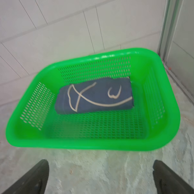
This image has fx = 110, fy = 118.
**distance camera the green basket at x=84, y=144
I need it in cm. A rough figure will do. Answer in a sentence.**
Along the camera's viewing axis, the green basket at x=84, y=144 is 20 centimetres out.

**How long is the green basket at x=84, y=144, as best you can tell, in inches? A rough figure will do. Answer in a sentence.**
Measured along its longest side, the green basket at x=84, y=144 is about 15 inches.

